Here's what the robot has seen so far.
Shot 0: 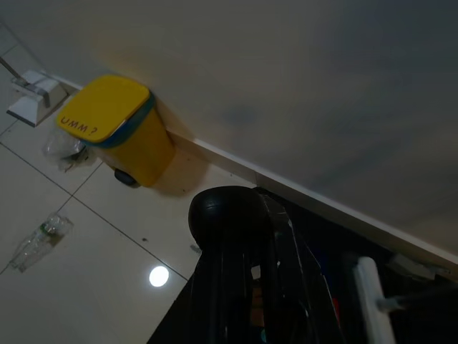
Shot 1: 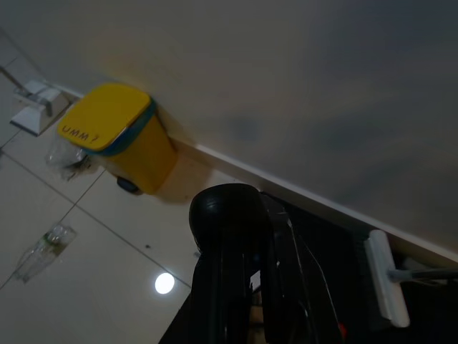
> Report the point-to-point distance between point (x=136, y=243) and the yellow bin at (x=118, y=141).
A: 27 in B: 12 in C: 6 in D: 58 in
B
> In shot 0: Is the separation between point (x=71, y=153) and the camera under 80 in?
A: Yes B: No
A
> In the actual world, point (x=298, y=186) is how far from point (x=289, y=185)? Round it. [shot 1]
1 in
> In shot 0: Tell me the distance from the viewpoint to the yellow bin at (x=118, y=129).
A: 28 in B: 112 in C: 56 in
A
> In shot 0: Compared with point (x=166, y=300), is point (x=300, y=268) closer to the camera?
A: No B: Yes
B
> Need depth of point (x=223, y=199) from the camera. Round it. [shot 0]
3 in
